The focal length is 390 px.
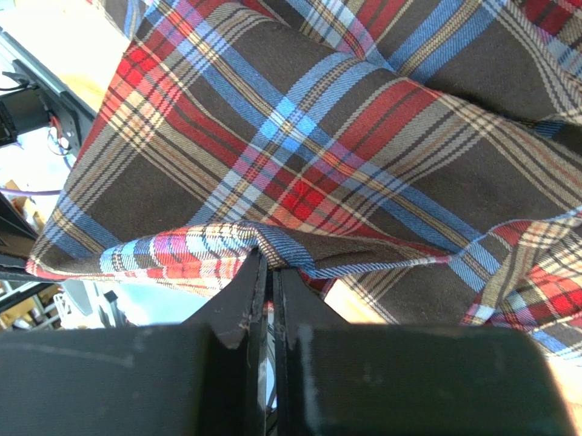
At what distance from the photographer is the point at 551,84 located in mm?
149

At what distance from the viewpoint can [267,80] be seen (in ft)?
0.599

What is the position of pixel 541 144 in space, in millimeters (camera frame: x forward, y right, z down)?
(155, 98, -29)

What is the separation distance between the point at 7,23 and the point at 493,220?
2.421 feet

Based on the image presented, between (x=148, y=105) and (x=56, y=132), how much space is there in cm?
54.9

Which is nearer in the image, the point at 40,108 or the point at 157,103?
the point at 157,103

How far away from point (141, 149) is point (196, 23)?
0.228 ft

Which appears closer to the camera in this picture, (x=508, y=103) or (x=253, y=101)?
(x=508, y=103)

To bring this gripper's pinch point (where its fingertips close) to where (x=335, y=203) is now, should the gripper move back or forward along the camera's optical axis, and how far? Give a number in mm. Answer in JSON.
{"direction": "forward", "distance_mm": 47}

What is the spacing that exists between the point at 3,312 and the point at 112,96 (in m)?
4.619

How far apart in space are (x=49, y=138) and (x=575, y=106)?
2.554 ft

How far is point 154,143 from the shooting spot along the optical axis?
0.198 m

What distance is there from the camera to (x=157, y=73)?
0.198m

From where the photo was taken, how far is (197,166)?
200 millimetres

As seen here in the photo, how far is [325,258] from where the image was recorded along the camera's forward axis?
0.440ft

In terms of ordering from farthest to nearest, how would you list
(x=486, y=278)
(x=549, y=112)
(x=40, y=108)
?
1. (x=40, y=108)
2. (x=486, y=278)
3. (x=549, y=112)

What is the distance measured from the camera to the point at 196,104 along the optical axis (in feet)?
0.639

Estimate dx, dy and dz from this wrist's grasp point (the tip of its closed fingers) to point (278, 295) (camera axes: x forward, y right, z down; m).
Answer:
(-0.047, 0.004, 0.004)

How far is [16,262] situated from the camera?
184 millimetres

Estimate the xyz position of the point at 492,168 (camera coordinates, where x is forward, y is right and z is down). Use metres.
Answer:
(0.161, 0.082, -0.020)

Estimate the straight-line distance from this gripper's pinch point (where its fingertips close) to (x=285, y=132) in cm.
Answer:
6.8

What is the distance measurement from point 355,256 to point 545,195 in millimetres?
83

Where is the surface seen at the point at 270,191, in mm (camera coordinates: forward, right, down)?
(200, -11, -14)

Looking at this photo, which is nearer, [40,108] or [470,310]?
[470,310]

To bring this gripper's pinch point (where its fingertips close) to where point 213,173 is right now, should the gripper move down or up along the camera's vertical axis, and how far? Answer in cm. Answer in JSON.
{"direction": "up", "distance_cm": 4.0}

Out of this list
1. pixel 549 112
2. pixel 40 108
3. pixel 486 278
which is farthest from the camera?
pixel 40 108

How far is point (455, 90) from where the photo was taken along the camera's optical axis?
171 mm
